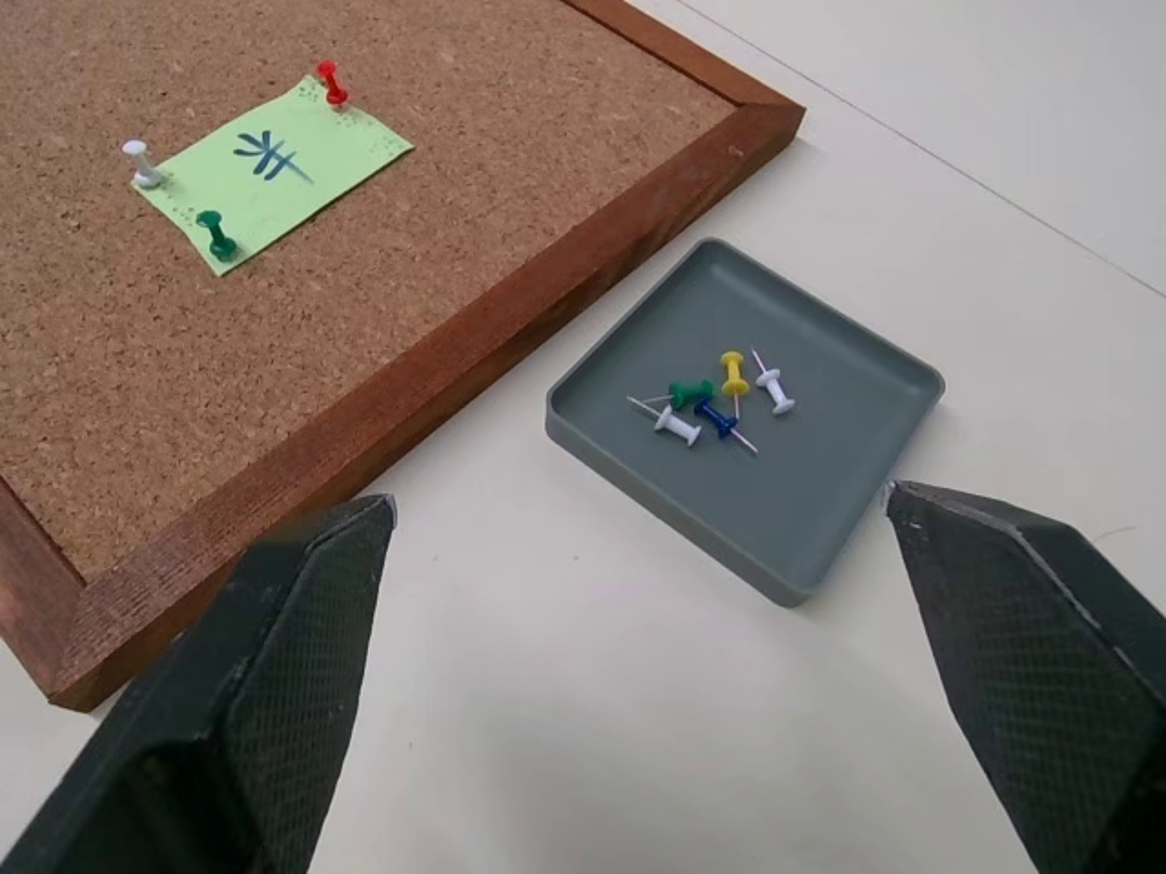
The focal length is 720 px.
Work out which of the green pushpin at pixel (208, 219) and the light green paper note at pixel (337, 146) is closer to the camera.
In this photo, of the green pushpin at pixel (208, 219) and the light green paper note at pixel (337, 146), the one closer to the camera is the green pushpin.

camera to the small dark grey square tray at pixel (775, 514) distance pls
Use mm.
The small dark grey square tray at pixel (775, 514) is at a depth of 199mm.

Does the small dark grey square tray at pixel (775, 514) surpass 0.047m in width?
Yes

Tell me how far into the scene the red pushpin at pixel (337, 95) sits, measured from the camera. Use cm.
The red pushpin at pixel (337, 95) is at a depth of 24.8cm.

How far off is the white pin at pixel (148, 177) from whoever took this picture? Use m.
Looking through the camera, the white pin at pixel (148, 177) is about 0.223m away.

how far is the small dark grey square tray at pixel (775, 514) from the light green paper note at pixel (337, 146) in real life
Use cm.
From the light green paper note at pixel (337, 146) to the small dark grey square tray at pixel (775, 514) it is 18.7cm.

